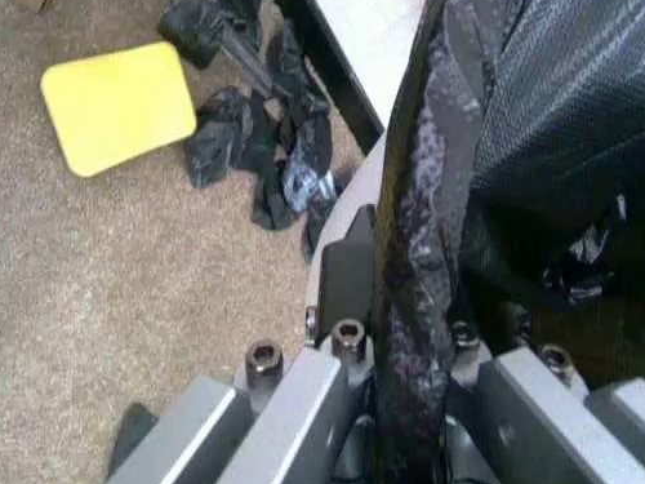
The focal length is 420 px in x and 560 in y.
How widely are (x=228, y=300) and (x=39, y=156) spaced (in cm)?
20.1

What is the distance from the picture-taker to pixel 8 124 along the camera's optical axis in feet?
1.099

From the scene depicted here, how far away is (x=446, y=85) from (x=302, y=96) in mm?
448

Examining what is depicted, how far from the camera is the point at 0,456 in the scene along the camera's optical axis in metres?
0.344

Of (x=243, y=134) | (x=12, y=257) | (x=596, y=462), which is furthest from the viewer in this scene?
(x=243, y=134)

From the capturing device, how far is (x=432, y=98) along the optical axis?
0.077 meters

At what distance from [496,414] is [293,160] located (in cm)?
43.7

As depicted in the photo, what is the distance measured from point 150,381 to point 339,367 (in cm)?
38.5

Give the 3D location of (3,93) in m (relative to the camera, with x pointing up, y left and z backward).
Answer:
(0.085, 0.244, -0.332)

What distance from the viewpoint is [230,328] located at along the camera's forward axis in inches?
18.64

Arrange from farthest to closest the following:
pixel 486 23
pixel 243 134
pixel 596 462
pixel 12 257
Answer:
pixel 243 134, pixel 12 257, pixel 486 23, pixel 596 462

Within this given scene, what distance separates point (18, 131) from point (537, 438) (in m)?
0.395

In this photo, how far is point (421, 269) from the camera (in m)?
0.078

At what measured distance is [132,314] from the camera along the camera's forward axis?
404 mm

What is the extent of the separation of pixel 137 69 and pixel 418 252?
1.184ft

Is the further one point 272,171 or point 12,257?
point 272,171

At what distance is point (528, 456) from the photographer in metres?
0.072

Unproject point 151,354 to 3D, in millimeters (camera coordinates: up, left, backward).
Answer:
(-81, 165, -417)

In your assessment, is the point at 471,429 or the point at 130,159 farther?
the point at 130,159

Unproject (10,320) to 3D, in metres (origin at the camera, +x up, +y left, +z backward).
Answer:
(-0.046, 0.245, -0.344)

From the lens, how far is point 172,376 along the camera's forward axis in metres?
0.431

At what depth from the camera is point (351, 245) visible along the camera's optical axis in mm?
121

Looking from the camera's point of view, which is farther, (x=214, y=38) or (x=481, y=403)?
(x=214, y=38)
